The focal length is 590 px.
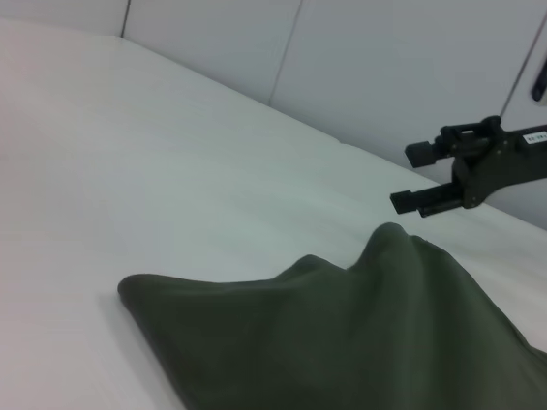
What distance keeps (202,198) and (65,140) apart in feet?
0.506

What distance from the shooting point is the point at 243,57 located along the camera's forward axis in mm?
1138

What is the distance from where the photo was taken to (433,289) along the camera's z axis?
18.65 inches

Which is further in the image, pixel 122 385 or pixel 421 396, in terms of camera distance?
pixel 421 396

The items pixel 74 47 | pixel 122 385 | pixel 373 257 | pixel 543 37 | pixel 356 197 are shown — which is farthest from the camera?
pixel 74 47

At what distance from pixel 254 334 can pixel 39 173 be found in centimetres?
25.3

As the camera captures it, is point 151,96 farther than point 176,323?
Yes

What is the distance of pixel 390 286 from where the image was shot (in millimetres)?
447

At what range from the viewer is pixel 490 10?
88.9 cm

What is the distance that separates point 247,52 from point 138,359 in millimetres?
904

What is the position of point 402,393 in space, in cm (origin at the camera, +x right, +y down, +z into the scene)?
(7.3, 10.6, 33.6)

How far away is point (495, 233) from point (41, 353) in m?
0.601

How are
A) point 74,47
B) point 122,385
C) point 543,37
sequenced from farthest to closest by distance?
point 74,47
point 543,37
point 122,385

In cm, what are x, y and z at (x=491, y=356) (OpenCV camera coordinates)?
(14.7, 10.3, 40.5)

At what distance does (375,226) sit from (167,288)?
0.310m

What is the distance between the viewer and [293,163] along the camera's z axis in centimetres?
76.5

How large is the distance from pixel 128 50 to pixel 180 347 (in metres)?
0.951

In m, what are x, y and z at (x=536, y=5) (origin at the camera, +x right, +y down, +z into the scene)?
(0.373, -0.284, 0.854)

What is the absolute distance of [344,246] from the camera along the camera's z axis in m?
0.546

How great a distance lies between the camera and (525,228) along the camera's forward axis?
81.0 centimetres

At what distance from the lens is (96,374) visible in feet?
0.939

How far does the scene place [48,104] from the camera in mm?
672

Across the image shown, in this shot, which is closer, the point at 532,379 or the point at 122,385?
the point at 122,385
